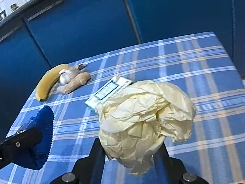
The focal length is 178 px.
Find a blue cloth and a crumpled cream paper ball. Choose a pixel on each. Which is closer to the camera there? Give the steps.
Blue cloth: pixel (43, 136), depth ≈ 19.2 cm
Crumpled cream paper ball: pixel (146, 118), depth ≈ 9.5 cm
Depths: 9.5 < 19.2
Answer: crumpled cream paper ball
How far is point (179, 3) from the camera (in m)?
0.602
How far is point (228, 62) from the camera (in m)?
0.318
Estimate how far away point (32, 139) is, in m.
0.172
